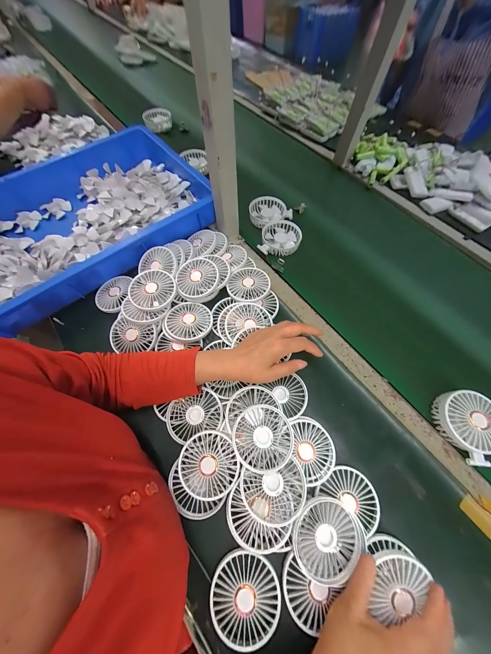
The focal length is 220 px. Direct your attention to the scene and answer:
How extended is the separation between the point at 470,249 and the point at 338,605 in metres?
0.73

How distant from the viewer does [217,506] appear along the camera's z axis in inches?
12.64

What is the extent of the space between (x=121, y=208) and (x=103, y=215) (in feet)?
0.14

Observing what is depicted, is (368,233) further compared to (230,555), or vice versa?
(368,233)

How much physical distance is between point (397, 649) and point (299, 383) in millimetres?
289

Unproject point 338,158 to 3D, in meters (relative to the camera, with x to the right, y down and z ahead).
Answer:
(0.284, -0.515, 0.671)

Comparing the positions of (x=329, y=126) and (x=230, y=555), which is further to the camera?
(x=329, y=126)

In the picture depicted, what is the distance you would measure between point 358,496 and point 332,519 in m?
0.06

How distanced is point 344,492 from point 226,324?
1.044 ft

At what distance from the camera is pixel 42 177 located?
53.7 centimetres

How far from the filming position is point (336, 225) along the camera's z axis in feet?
2.00

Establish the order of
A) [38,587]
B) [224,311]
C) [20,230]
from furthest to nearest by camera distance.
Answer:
[20,230], [224,311], [38,587]

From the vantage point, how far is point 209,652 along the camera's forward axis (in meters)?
0.27

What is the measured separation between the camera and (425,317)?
43.5cm

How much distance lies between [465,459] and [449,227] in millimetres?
530

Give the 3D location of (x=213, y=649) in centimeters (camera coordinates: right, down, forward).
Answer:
(-3.9, 39.3, 26.7)

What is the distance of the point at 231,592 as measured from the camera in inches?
10.95

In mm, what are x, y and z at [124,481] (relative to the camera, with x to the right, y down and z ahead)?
(-126, 161, 227)

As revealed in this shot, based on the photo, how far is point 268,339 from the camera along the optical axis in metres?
0.33

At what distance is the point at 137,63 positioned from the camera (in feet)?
3.33

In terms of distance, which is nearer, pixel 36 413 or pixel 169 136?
pixel 36 413

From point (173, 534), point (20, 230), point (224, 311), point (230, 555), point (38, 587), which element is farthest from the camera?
point (20, 230)

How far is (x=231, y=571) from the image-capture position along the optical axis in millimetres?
289
